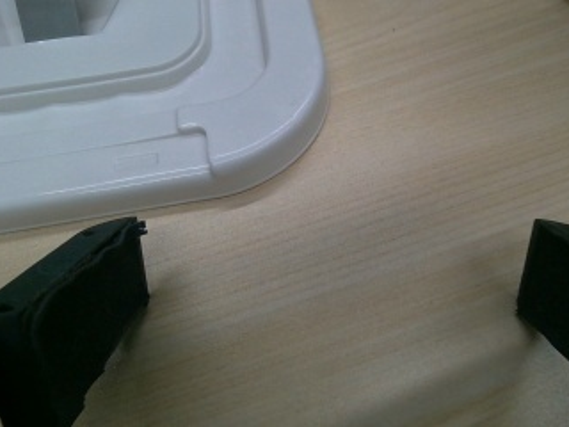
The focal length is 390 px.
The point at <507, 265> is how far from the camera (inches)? Somewhere near 4 in.
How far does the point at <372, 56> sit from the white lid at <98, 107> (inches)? Roughly 4 in.
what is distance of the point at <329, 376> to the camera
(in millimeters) Roughly 93 mm.
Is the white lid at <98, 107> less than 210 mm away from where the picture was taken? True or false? True
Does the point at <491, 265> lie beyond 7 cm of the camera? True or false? True
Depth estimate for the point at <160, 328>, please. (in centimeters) Somewhere near 10 cm.
